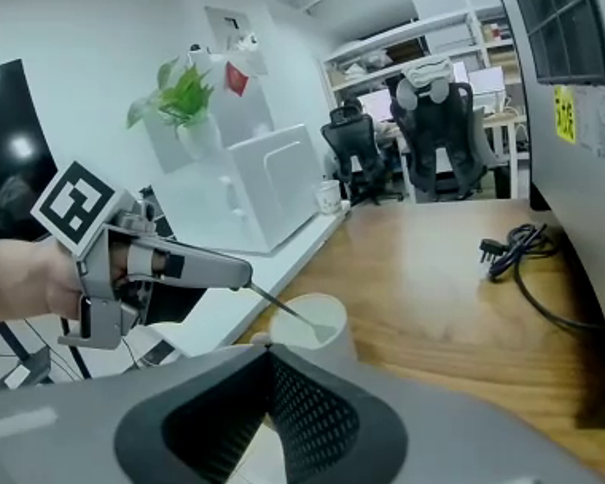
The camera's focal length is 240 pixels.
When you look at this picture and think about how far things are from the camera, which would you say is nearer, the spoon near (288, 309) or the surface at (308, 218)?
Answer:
The spoon near (288, 309)
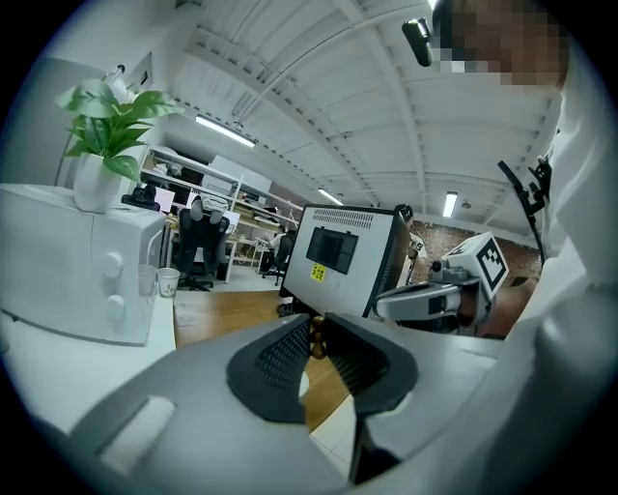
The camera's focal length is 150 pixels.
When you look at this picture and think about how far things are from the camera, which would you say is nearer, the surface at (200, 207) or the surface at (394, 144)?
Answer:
The surface at (200, 207)
